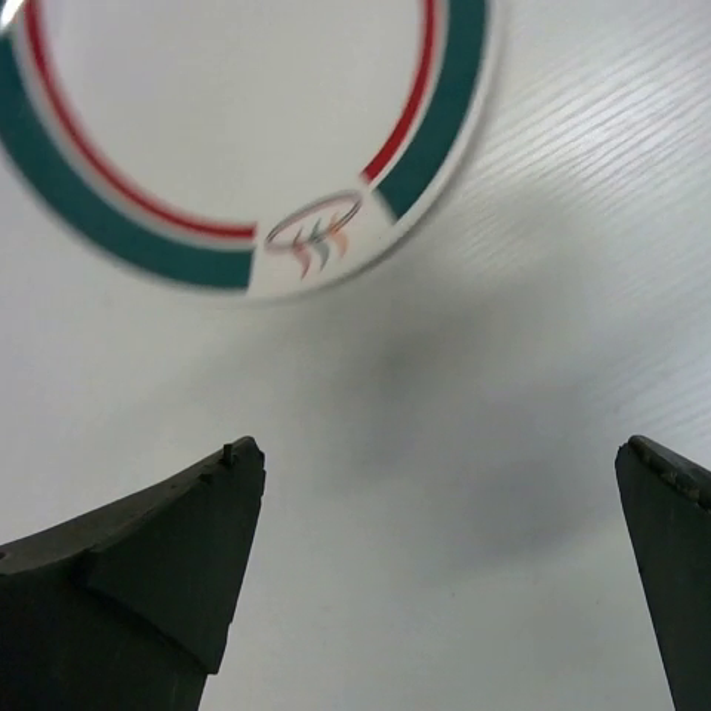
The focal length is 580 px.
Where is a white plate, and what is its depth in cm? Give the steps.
Pixel: (239, 148)
Endpoints: (6, 148), (462, 148)
Span in pixels = 462 - 6 = 456 px
Physical span ≈ 17.6 cm
Depth = focal length · physical span / span in pixels = 580 · 17.6 / 456 = 22.4 cm
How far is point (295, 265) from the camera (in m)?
0.225
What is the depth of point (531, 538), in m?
0.256
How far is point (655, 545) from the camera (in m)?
0.121
